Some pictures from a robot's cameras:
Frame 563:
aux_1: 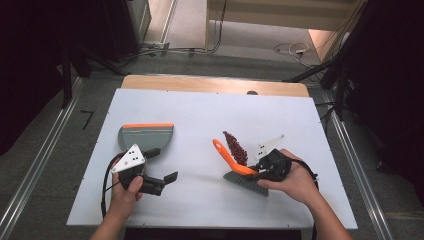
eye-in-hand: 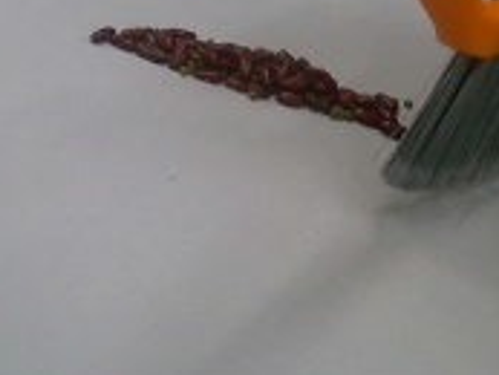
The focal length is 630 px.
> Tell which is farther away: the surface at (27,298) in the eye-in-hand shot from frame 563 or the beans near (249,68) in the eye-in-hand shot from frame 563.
beans near (249,68) in the eye-in-hand shot from frame 563
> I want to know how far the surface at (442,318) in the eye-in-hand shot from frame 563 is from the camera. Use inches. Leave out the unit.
9.4
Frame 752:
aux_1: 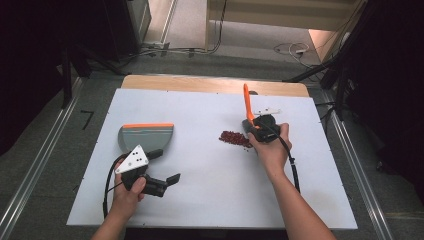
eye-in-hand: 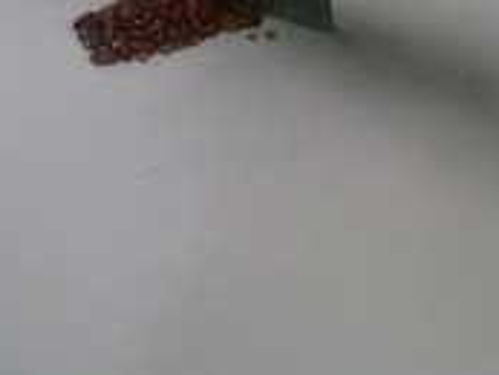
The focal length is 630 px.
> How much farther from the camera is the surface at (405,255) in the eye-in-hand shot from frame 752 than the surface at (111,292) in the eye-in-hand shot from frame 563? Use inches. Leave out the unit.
1.7
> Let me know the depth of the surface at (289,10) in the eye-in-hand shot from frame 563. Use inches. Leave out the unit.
16.1
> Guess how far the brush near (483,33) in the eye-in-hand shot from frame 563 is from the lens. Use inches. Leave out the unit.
9.4
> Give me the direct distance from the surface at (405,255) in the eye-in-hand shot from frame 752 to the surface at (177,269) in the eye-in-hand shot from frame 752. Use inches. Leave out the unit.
3.6
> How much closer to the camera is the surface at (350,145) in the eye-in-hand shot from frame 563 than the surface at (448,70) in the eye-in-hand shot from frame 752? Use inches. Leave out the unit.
2.5
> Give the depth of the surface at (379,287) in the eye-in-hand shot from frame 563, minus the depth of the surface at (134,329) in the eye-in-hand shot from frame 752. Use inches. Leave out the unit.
1.8
